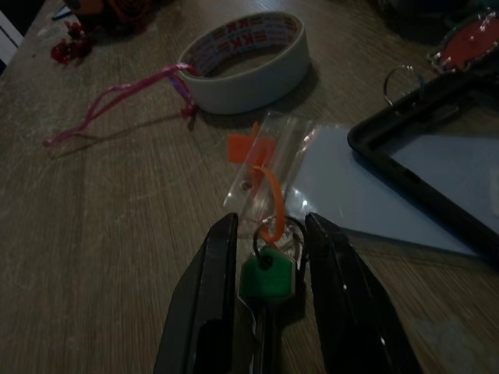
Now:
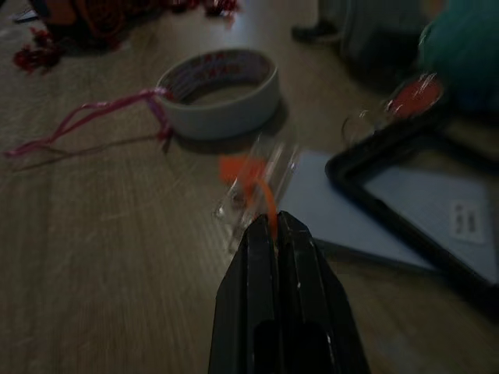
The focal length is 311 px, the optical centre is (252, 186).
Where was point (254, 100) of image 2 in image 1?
[279, 65]
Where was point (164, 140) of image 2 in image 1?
[190, 117]
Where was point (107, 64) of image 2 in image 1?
[135, 47]
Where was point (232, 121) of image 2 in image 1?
[257, 91]
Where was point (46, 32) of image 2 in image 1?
[79, 24]
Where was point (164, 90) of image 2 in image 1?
[185, 66]
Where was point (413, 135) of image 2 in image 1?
[468, 87]
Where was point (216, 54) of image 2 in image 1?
[239, 22]
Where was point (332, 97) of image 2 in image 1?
[369, 55]
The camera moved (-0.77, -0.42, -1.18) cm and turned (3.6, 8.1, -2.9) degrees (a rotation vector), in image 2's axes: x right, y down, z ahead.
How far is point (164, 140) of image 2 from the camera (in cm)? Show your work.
Same point in image 1: (190, 117)
Lens distortion: small
With the camera's turn undone = (190, 117) rotated by (-3.6, -8.1, 2.9) degrees = (147, 131)
Shift in x = 147 - 164 = -17 px
Pixels from centre = 147 - 252 = -105 px
Depth = (focal length * move right - pixels from centre * move ahead) / shift = (311 * (-0.77) - (-105) * (-1.18)) / (-17) = (-239.47 - 123.9) / (-17) = -363.37 / (-17) = 21.4 cm
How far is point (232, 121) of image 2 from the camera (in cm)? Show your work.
Same point in image 1: (257, 91)
Lens distortion: small
With the camera's turn undone = (257, 91) rotated by (-3.6, -8.1, 2.9) degrees = (217, 111)
Shift in x = 217 - 232 = -15 px
Pixels from centre = 217 - 252 = -35 px
Depth = (focal length * move right - pixels from centre * move ahead) / shift = (311 * (-0.77) - (-35) * (-1.18)) / (-15) = (-239.47 - 41.3) / (-15) = -280.77 / (-15) = 18.7 cm
